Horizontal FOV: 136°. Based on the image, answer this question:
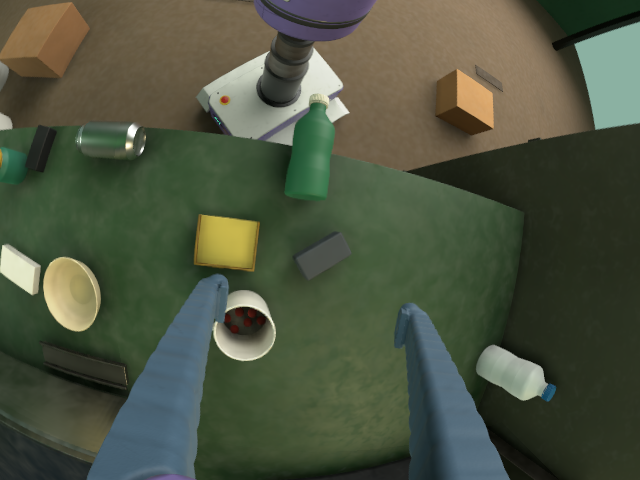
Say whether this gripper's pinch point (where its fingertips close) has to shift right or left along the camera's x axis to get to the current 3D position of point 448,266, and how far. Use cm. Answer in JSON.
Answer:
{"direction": "right", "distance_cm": 30.0}

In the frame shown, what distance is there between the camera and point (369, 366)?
52.4 centimetres

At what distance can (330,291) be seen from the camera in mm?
486

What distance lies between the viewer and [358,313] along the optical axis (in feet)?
1.658

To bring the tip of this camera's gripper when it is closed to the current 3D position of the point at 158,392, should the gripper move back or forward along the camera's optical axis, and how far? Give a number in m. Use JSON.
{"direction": "back", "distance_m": 0.227}

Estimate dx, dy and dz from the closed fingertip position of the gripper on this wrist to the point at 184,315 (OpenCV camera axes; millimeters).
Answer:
(-74, -33, -146)

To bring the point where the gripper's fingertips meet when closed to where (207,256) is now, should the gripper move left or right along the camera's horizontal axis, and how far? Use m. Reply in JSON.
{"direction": "left", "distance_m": 0.174}

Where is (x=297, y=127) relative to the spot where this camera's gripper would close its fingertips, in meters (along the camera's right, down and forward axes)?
(-0.027, -0.258, 0.110)

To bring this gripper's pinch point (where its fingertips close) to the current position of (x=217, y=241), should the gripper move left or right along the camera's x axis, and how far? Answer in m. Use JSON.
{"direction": "left", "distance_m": 0.157}

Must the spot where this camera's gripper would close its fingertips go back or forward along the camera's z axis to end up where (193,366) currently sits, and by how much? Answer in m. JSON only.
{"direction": "back", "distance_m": 0.201}

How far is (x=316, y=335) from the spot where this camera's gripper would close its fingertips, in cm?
21.7

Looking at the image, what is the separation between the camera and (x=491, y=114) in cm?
141.8

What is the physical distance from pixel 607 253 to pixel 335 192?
2.193 ft

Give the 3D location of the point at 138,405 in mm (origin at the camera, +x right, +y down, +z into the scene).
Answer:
(-53, 49, 56)

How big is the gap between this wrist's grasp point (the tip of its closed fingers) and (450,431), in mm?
233

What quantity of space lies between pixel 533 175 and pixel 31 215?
1.246 meters

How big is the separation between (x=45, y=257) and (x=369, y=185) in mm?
656

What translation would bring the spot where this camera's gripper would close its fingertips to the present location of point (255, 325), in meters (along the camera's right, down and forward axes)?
(-0.104, 0.070, 0.153)

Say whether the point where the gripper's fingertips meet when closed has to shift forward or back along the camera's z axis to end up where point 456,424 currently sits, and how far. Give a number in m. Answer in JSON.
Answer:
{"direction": "back", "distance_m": 0.223}

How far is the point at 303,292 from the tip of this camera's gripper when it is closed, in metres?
0.181
